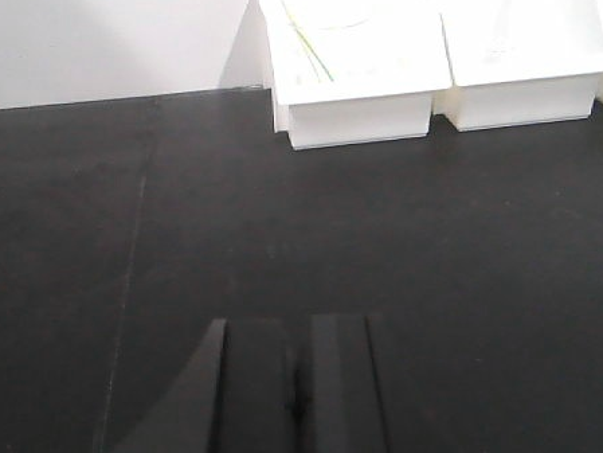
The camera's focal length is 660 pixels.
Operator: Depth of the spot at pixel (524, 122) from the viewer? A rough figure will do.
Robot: The camera is 63 centimeters from the spot at pixel (524, 122).
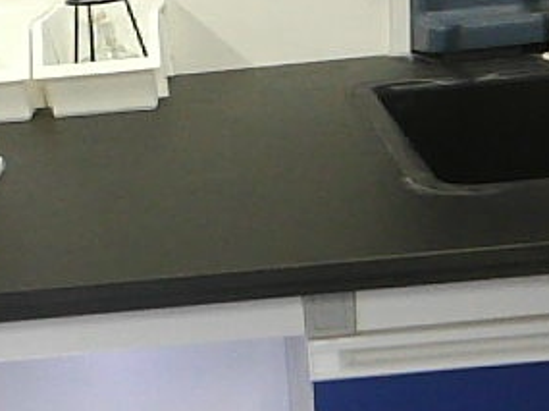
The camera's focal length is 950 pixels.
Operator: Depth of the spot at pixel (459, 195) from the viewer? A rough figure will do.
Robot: The camera is 79 centimeters from the spot at pixel (459, 195).
